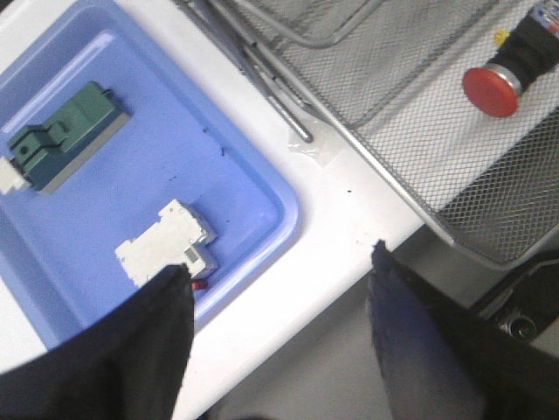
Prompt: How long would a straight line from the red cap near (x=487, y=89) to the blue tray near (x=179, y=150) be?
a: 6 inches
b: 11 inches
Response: b: 11 inches

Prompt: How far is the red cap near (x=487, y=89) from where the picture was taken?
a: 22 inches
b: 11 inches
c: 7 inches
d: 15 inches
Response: b: 11 inches

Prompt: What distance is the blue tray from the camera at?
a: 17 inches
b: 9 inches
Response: a: 17 inches

